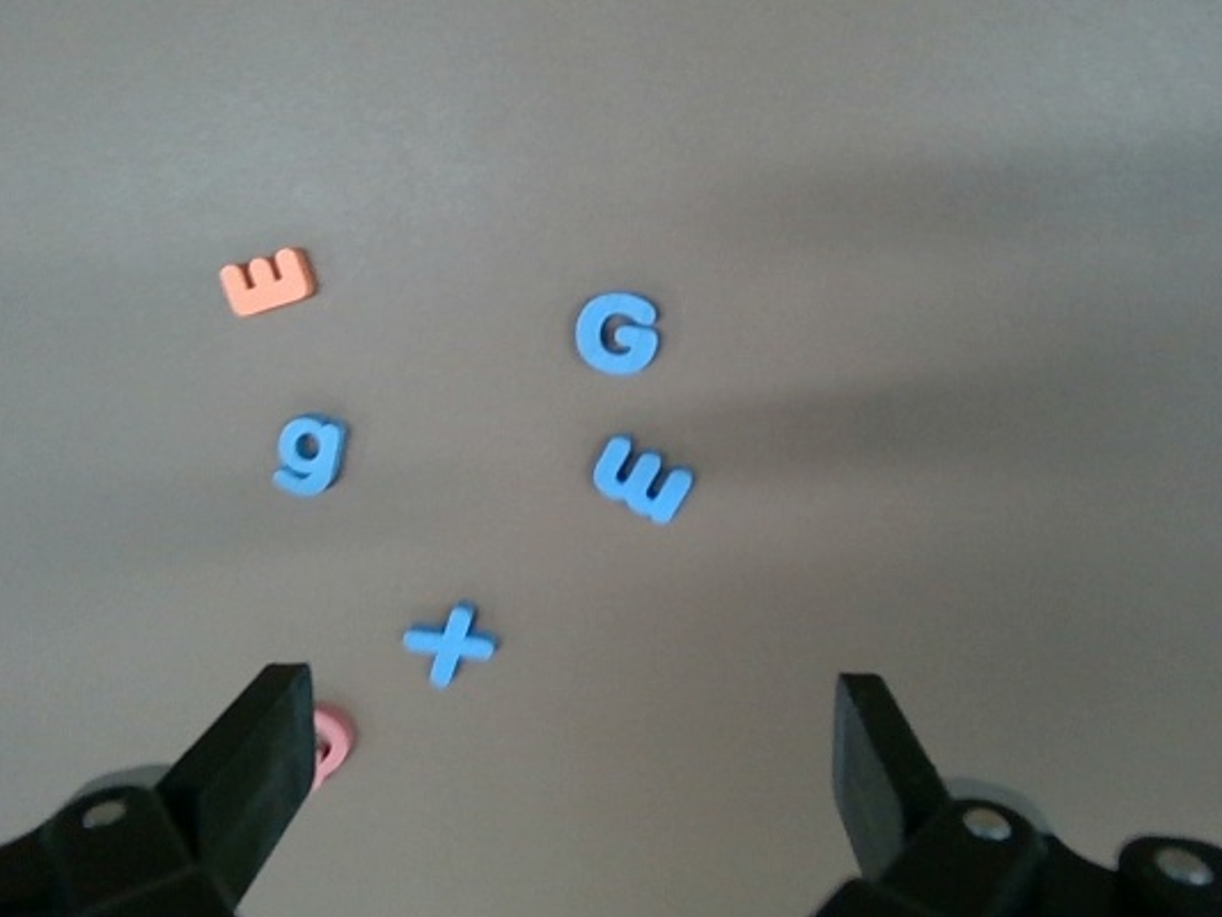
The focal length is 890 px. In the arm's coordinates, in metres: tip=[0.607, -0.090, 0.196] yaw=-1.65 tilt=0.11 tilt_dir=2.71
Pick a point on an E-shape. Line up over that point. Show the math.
E-shape: at (647, 480)
Spot straight below the gripper: (622, 444)
Gap right in the image ≈ 0.010 m
Gap up in the image ≈ -0.015 m
Image right, in the arm's axes = (cos(yaw), sin(yaw)) = (cos(-1.65), sin(-1.65)) = (-0.079, -0.997)
Image up, in the arm's axes = (-sin(yaw), cos(yaw)) = (0.997, -0.079)
Move = gap right * image right + gap up * image up = 0.010 * (-0.079, -0.997) + (-0.015) * (0.997, -0.079) = (-0.016, -0.009) m
New position = tip + move = (0.607, -0.090) + (-0.016, -0.009) = (0.591, -0.099) m
Length of the move = sqrt((-0.016)^2 + (-0.009)^2) = 0.018 m
Lined up to begin with (within 0.02 m)? 0.018 < 0.02, so yes
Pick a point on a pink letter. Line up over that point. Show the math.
Pink letter: at (333, 743)
Spot straight below the gripper: (622, 444)
Gap right in the image ≈ -0.132 m
Gap up in the image ≈ -0.137 m
Image right, in the arm's axes = (cos(yaw), sin(yaw)) = (cos(-1.65), sin(-1.65)) = (-0.079, -0.997)
Image up, in the arm's axes = (-sin(yaw), cos(yaw)) = (0.997, -0.079)
Move = gap right * image right + gap up * image up = -0.132 * (-0.079, -0.997) + (-0.137) * (0.997, -0.079) = (-0.126, 0.142) m
New position = tip + move = (0.607, -0.090) + (-0.126, 0.142) = (0.481, 0.052) m
Length of the move = sqrt((-0.126)^2 + 0.142^2) = 0.190 m
Lined up to begin with (within 0.02 m)? 0.190 >= 0.02, so no
